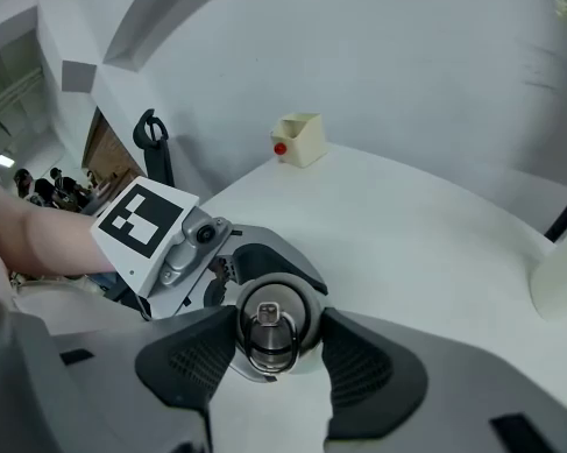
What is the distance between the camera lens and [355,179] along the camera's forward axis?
0.36m

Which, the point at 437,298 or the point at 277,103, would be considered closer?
the point at 437,298

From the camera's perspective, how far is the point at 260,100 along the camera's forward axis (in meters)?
0.62

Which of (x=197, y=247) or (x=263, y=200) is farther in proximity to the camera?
(x=263, y=200)

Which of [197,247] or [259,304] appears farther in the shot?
[197,247]

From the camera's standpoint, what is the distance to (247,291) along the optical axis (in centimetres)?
9.9

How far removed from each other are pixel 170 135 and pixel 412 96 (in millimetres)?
1374

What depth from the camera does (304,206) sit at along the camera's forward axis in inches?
14.17

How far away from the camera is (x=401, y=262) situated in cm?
22.6

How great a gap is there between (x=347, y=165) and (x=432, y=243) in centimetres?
26.3

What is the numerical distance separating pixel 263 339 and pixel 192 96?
106.3cm

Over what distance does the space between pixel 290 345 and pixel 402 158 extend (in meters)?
0.73

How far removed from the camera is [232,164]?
39.20 inches

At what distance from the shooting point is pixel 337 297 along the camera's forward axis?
0.23 meters

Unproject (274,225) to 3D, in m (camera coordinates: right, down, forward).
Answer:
(-0.019, -0.002, 0.352)

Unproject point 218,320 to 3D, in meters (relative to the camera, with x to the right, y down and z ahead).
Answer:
(-0.032, 0.047, 0.078)

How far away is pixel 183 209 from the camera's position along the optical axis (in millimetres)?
142

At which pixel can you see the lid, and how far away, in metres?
(267, 324), 0.083 metres
